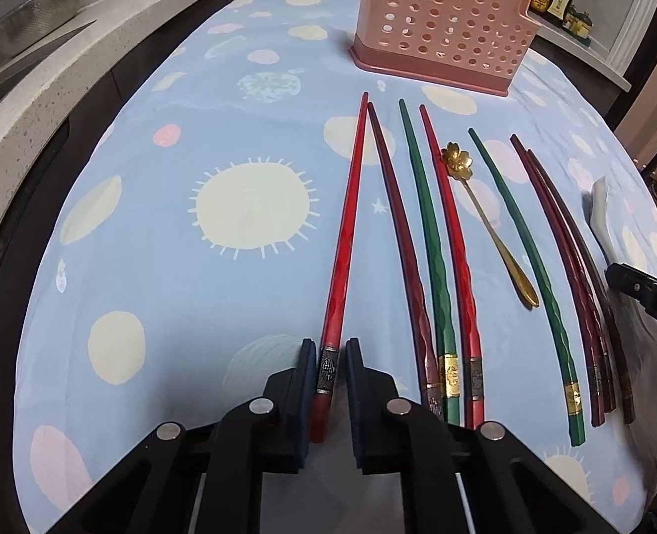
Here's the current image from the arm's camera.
- So is the spot at (569, 363) further from the camera than 20 centimetres, would you say? (yes/no)
= No
- Estimate how far the spot at (475, 341) lies from the spot at (569, 363) in the physical scene. [centimeters]
= 7.0
- Estimate how far the spot at (188, 119) lies from the spot at (496, 64) in the physical scene. [centimeters]
= 30.1
- Hey, which is nearer the camera, the spot at (448, 52) or the spot at (304, 190)?
= spot at (304, 190)
- Let me know the depth of the spot at (496, 64). [centimeters]
= 23.4
- Which object has the greater depth, the spot at (246, 456) or the spot at (475, 341)?
= spot at (475, 341)
